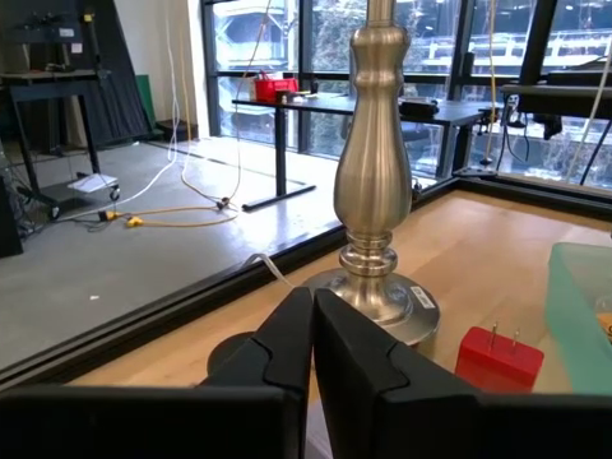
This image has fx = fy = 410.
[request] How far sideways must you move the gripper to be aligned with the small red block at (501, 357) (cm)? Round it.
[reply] right 14 centimetres
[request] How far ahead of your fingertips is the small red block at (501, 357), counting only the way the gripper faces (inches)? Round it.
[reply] roughly 5 inches
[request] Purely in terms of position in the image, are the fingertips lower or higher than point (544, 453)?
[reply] higher
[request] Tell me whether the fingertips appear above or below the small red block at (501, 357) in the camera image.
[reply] above
